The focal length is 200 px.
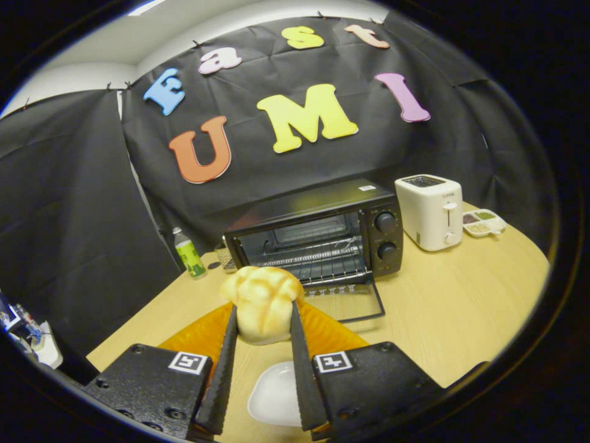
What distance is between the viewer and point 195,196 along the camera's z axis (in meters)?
0.799

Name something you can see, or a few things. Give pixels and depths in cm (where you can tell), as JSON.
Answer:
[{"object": "small white dish", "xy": [275, 393]}, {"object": "white toaster", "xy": [429, 211], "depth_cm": 37.0}, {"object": "orange plate", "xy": [324, 329], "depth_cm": 9.4}, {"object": "pale yellow bun", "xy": [263, 301], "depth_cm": 12.4}, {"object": "green-labelled bottle", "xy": [188, 252], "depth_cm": 55.1}, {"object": "wooden bench", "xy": [456, 314]}]

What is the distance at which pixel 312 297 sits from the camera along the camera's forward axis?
378 mm

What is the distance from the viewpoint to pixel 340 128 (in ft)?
2.255

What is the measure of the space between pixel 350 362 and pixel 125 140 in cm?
127.0

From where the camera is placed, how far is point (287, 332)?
115mm

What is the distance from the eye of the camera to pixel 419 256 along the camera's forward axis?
0.407m

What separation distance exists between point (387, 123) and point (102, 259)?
53.26 inches

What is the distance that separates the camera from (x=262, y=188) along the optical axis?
763 mm

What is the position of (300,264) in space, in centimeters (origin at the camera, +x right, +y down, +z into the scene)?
(1.5, 11.3, 44.9)

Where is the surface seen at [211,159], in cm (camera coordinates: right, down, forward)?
(-34.4, -30.5, 76.0)

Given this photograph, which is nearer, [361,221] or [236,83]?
[361,221]

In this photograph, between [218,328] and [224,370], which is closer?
[224,370]

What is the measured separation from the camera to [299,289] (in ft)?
0.482

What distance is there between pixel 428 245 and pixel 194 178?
886 millimetres

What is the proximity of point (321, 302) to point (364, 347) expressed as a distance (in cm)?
31.3

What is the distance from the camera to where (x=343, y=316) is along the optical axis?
305 mm

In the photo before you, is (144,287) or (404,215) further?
(144,287)
